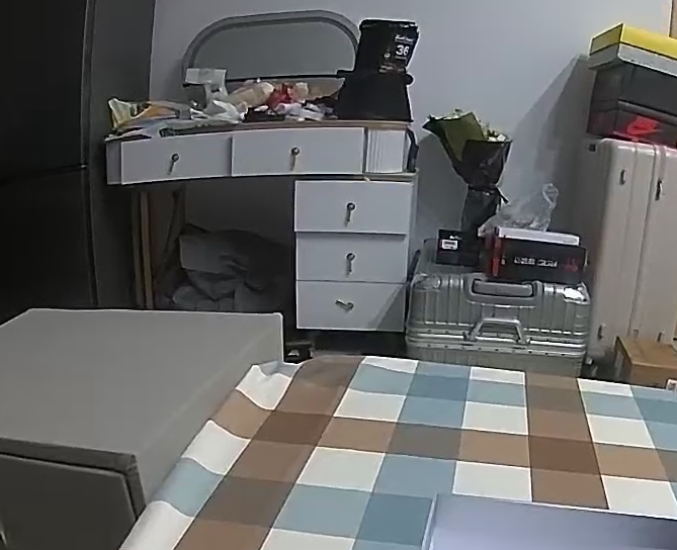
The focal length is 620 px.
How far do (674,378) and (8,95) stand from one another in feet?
7.413

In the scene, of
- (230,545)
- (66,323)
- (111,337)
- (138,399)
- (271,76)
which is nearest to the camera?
(230,545)

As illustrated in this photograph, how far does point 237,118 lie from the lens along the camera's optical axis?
1.863 m

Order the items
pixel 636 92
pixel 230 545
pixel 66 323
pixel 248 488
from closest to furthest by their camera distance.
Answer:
pixel 230 545
pixel 248 488
pixel 66 323
pixel 636 92

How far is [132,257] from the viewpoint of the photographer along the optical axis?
216.0 centimetres

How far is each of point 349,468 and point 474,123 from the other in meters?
1.583

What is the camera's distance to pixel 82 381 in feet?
1.936

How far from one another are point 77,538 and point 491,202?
1.769m

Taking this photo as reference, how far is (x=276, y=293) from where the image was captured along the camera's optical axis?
6.876ft

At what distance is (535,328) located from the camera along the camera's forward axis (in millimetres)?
1558

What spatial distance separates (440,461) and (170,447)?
0.232m

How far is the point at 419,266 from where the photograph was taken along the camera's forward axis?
5.643 ft

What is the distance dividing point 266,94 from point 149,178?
0.437m

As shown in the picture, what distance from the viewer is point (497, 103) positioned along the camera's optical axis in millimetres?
2117

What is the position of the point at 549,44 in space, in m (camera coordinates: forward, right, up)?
(2.037, 0.684, 0.858)

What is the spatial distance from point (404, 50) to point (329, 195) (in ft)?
1.584

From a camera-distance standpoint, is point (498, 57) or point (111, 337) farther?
point (498, 57)

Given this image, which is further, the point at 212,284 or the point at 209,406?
the point at 212,284

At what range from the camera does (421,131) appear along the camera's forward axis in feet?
7.004

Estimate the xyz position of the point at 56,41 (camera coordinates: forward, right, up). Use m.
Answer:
(1.803, -0.934, 0.815)

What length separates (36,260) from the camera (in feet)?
6.555

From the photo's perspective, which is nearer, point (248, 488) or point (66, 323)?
point (248, 488)

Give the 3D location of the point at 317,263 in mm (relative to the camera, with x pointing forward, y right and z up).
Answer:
(1886, -64, 36)
